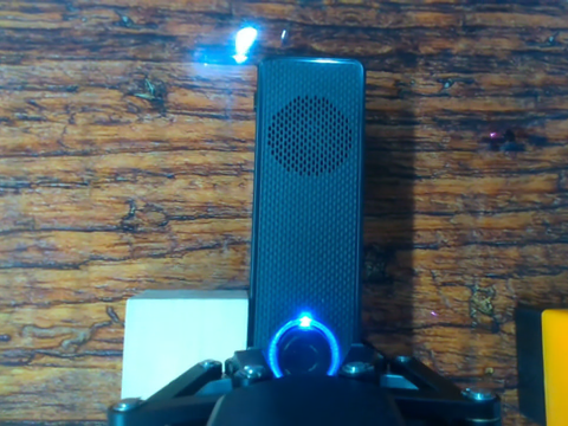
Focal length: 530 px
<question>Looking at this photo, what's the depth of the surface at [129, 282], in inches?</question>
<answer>I'd estimate 12.8 in.</answer>
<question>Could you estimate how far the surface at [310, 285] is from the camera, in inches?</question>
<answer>Estimated at 11.0 in.</answer>
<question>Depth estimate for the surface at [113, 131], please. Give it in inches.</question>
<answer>13.0 in, roughly.</answer>
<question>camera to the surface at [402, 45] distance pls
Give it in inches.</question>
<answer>Looks like 13.9 in.</answer>
